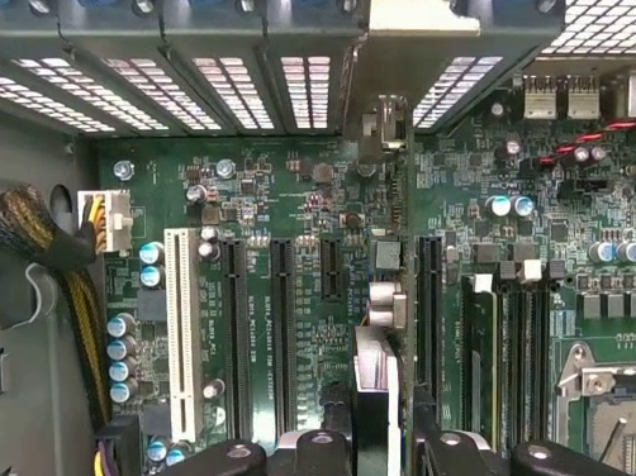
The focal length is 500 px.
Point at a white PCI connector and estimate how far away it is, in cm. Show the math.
Location: (180, 327)
Opposite edges: (180, 228), (187, 439)
Apparent span = √((187 − 180)² + (439 − 228)²) = 211 px
Actual span ≈ 8.5 cm
Distance = focal length × actual span / apparent span = 500 × 8.5 / 211 = 20.1 cm
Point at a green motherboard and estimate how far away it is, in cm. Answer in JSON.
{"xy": [324, 225], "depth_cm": 21.0}
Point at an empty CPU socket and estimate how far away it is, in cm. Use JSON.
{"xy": [634, 408], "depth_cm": 21.8}
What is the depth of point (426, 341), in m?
0.210
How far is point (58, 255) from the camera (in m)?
0.146
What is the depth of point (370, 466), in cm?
12.3
